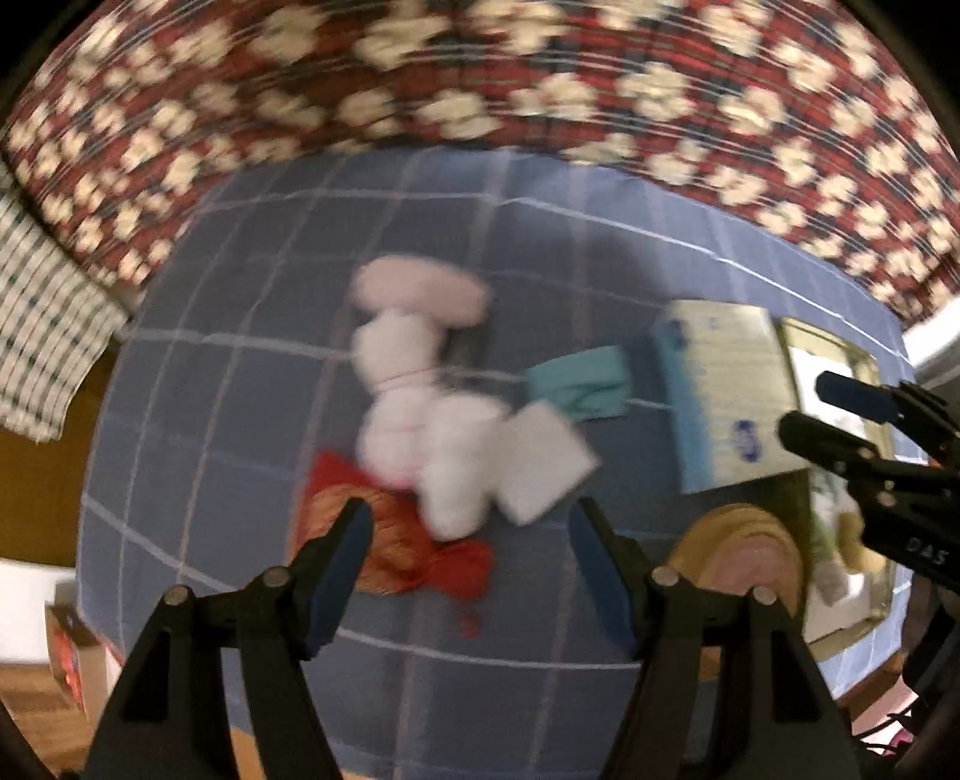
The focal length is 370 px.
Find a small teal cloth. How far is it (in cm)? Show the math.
Location: (588, 386)
Endpoints: (575, 353), (584, 419)
Apparent size = sqrt((584 - 575)^2 + (419 - 353)^2) = 67 px
Real size ≈ 4.4 cm
Distance from the camera = focal length * real size / apparent size = 370 * 4.4 / 67 = 24.3 cm
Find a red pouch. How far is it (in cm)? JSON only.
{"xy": [405, 559], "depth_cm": 18.0}
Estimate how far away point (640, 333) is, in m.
0.261
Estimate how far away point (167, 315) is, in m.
0.265
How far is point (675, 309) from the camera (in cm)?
21.6
